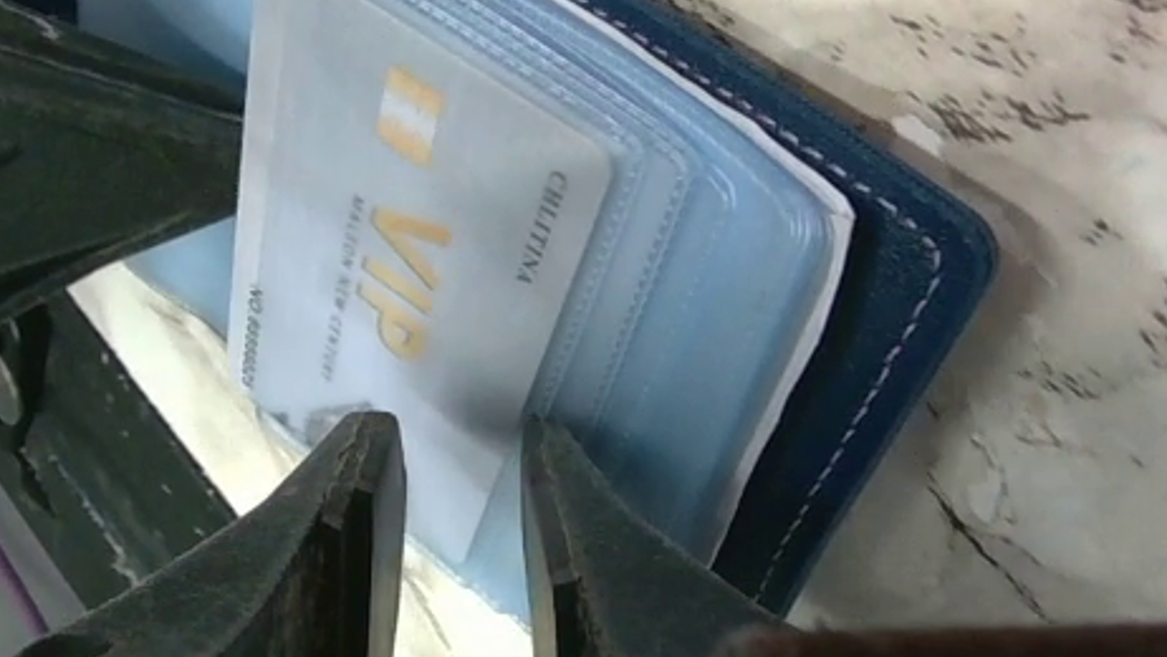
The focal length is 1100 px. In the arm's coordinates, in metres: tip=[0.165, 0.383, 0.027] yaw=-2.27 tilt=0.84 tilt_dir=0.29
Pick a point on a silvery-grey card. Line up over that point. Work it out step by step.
Silvery-grey card: at (410, 266)
Where the gripper would land: (486, 419)
Error right in the image ≈ -0.010 m
Error up in the image ≈ 0.021 m
Image right, in the arm's axes = (cos(yaw), sin(yaw)) = (cos(-2.27), sin(-2.27)) = (-0.644, -0.765)
Image up, in the arm's axes = (-sin(yaw), cos(yaw)) = (0.765, -0.644)
Move = error right · image right + error up · image up = -0.010 · (-0.644, -0.765) + 0.021 · (0.765, -0.644) = (0.023, -0.006) m
New position = tip + move = (0.165, 0.383) + (0.023, -0.006) = (0.188, 0.377) m
Length of the move = √(0.023² + (-0.006)²) = 0.024 m
Lined up before moving (within 0.02 m)? 0.024 ≥ 0.02, so no
